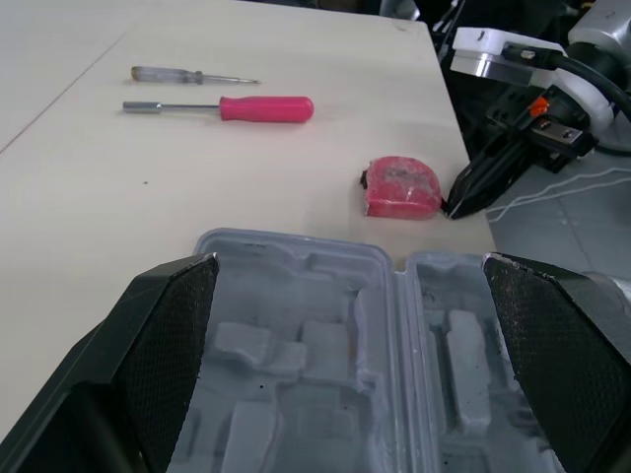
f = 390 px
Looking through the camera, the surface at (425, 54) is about 52.4 centimeters away.
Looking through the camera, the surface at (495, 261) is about 9.3 centimeters away.
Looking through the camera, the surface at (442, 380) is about 19.8 centimeters away.
